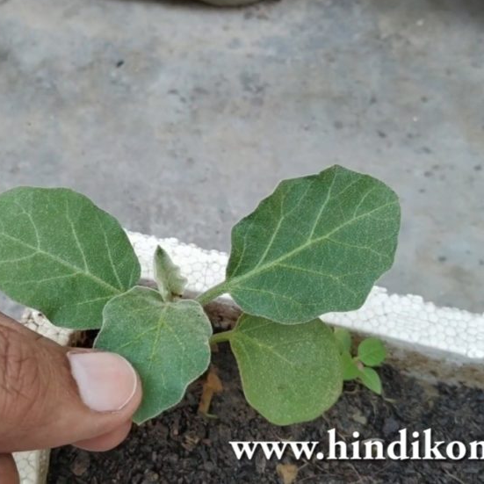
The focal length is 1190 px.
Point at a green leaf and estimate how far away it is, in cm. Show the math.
Pixel: (312, 247)
Endpoints: (202, 300), (395, 195)
Size in pixels = sqrt((395 - 202)^2 + (300 - 195)^2) = 220 px
True size ≈ 4.5 cm
Depth = focal length * true size / size in pixels = 1190 * 4.5 / 220 = 24.3 cm
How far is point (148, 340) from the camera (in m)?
0.239
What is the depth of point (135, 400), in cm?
23.6
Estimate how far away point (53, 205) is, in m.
0.246
